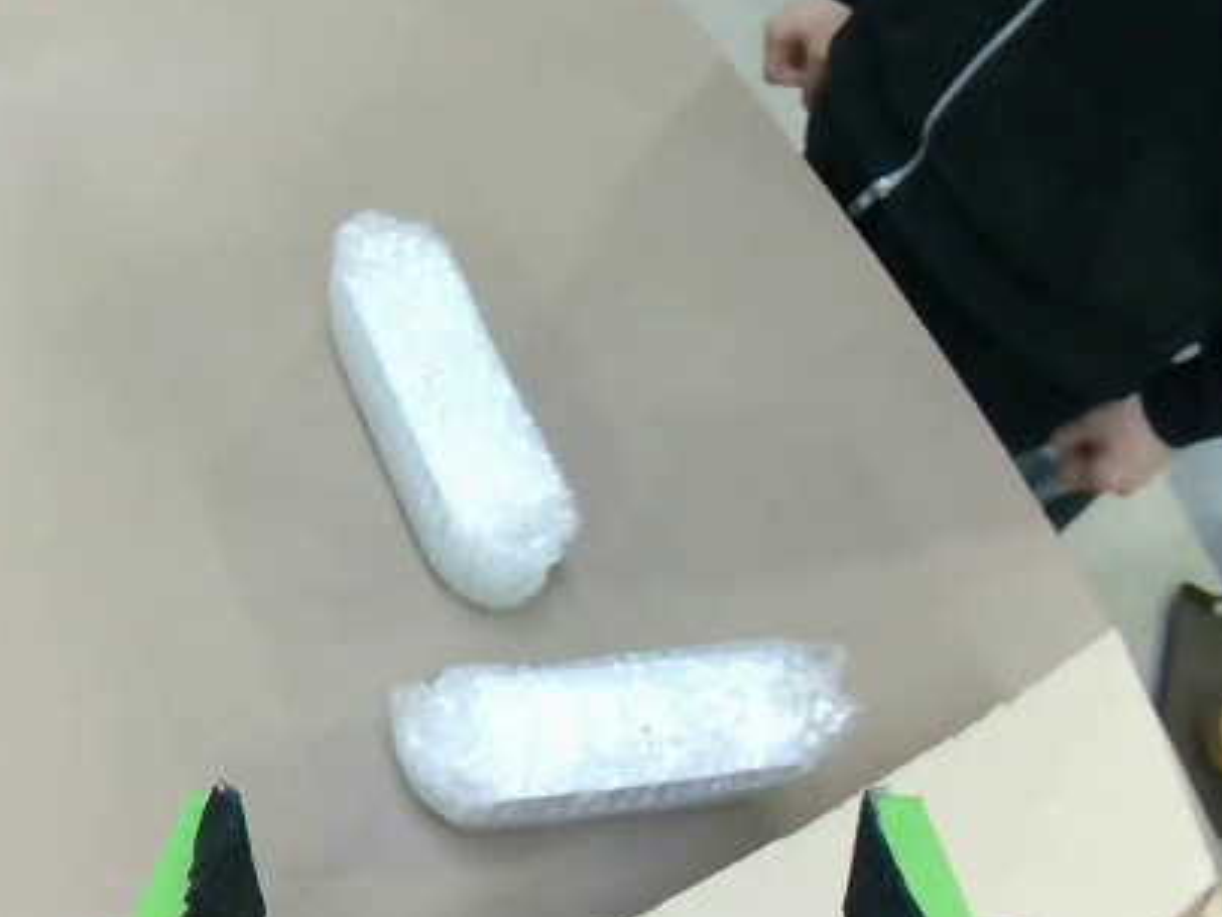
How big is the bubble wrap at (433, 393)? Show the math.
Real size ~ 18.0 cm
Edge pixels: (349, 222), (532, 594)
Size in the image = sqrt((532 - 349)**2 + (594 - 222)**2) = 415 px
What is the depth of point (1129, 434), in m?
0.647
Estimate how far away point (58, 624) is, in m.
0.462
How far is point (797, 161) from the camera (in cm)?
61.9
